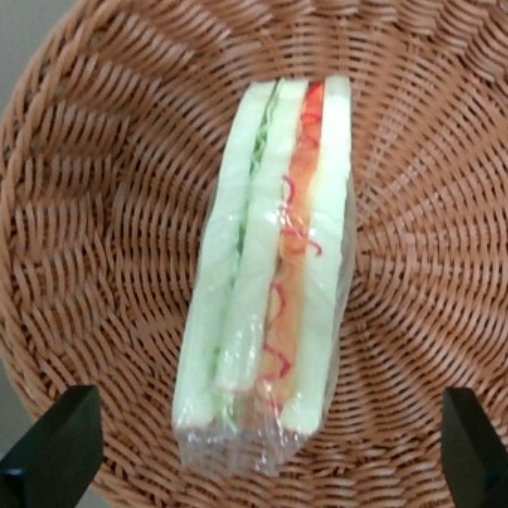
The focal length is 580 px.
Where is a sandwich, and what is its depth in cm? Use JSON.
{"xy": [271, 269], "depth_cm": 18.8}
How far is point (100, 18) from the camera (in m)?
0.229
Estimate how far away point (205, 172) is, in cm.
28.1
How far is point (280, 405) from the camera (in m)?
0.174
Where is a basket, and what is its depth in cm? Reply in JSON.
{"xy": [495, 142], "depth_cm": 27.5}
